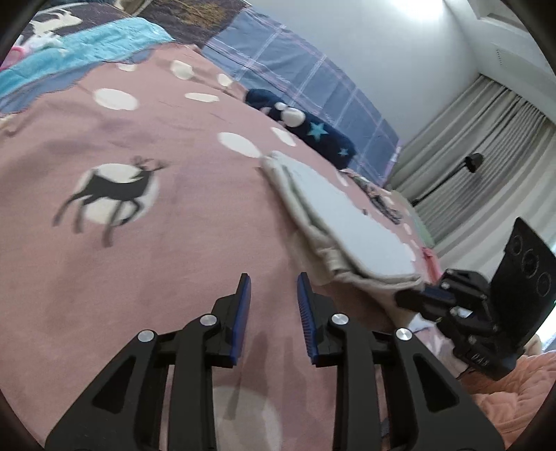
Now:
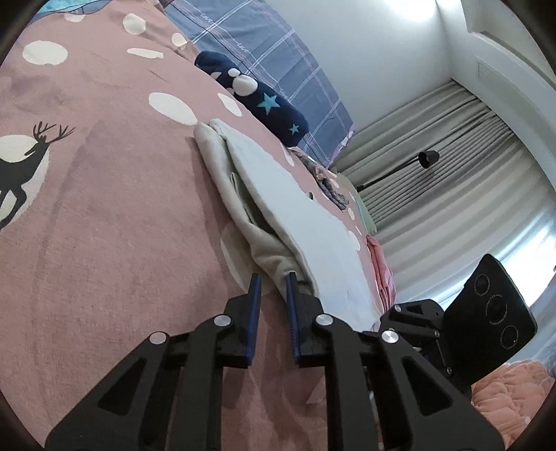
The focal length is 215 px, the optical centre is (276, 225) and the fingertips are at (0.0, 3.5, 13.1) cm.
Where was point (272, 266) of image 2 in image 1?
[325, 258]
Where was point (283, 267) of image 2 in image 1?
[331, 258]
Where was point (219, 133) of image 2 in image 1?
[280, 162]
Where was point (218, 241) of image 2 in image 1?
[288, 243]
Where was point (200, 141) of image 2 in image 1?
[266, 170]
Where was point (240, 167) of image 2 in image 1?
[297, 187]
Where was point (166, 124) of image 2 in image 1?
[237, 157]
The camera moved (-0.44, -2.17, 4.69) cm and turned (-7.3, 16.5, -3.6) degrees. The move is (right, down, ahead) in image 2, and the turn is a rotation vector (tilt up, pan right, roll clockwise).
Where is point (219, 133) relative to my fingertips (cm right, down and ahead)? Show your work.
Same point in image 1: (280, 162)
Lens distortion: small
Without the rotation = (280, 162) rotated by (7.3, -16.5, 3.6) degrees = (221, 126)
Shift in y = 126 - 133 = -7 px, too small to triangulate
Estimated depth ≈ 20.8 cm
Right of the camera ≈ -6.0 cm
Down from the camera ≈ -9.9 cm
From the fingertips = (right, down, depth) - fingertips = (-6.0, -9.9, 20.8) - (0.0, 3.5, 13.1) = (-6.0, -13.4, 7.7) cm
If I closed now, would that point be between the fingertips? no
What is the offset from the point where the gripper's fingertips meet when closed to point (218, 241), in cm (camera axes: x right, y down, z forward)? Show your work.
Same point in image 1: (288, 243)
Lens distortion: small
Without the rotation = (288, 243) rotated by (7.3, -16.5, 3.6) degrees = (225, 214)
Shift in y = 214 - 241 = -27 px
Pixels from centre = 214 - 225 = -11 px
Depth = (focal length * move down - pixels from centre * move ahead) / shift = (215 * (-2.17) - (-11) * 4.69) / (-27) = (-466.55 - (-51.59)) / (-27) = -414.96 / (-27) = 15.4 cm
Right of the camera ≈ -4.3 cm
Down from the camera ≈ 1.1 cm
From the fingertips = (right, down, depth) - fingertips = (-4.3, 1.1, 15.4) - (0.0, 3.5, 13.1) = (-4.3, -2.4, 2.3) cm
If I closed now, would that point be between the fingertips? no
